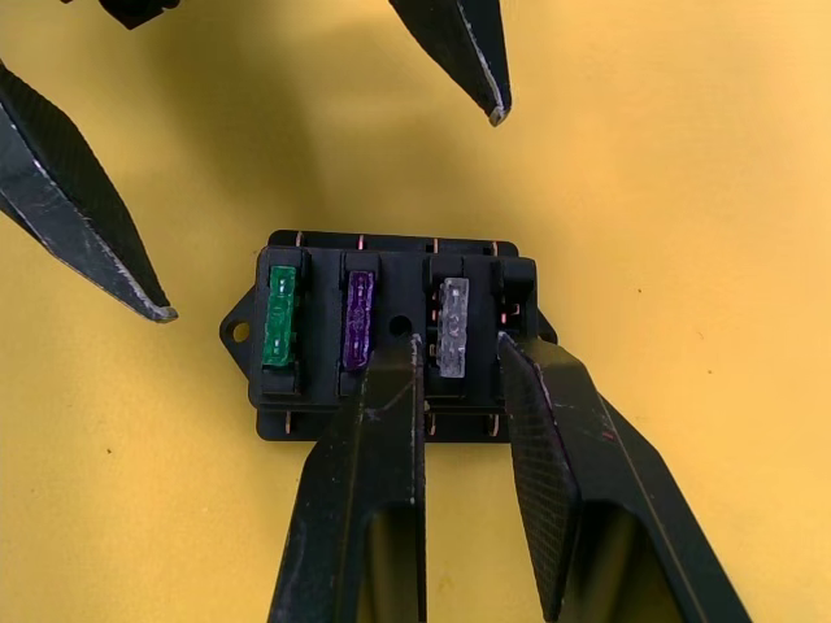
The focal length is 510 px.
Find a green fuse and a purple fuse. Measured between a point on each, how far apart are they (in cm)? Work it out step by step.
Green fuse: pixel (281, 332), depth ~ 10.9 cm
Purple fuse: pixel (357, 327), depth ~ 11.3 cm
Difference in the image plane ~ 1.6 cm
Depth difference = 11.3 - 10.9 = 0.4 cm
Distance = sqrt(difference in the image plane**2 + depth difference**2) = sqrt(1.6**2 + 0.4**2) = 1.6 cm
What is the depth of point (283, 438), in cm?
11.8
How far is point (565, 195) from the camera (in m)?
0.145
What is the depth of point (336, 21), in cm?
14.8
